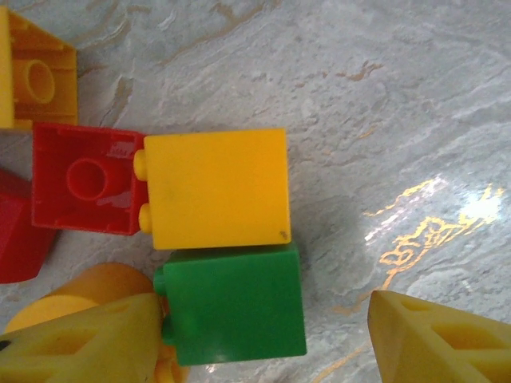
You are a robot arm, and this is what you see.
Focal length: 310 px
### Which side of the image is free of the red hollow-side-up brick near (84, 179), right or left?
Right.

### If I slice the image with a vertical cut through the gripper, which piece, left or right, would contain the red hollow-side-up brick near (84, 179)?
Left.

